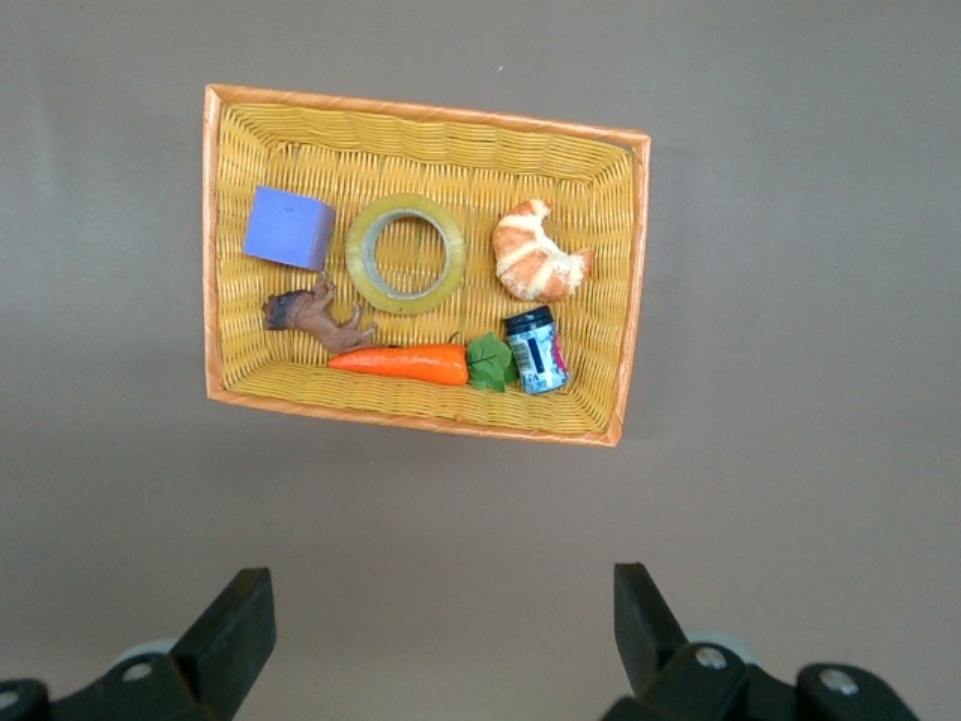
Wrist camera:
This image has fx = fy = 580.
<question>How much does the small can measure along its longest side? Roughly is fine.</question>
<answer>Approximately 3 in.</answer>
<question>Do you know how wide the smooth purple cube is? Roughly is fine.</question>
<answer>Approximately 3 in.</answer>
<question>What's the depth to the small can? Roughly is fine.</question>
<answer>Approximately 22 in.</answer>
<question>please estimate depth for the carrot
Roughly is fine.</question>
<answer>Approximately 22 in.</answer>
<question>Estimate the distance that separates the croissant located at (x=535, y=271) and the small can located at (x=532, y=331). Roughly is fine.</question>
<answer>Approximately 2 in.</answer>
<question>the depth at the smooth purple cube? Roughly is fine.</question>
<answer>Approximately 20 in.</answer>
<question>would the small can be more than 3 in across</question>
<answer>Nope.</answer>
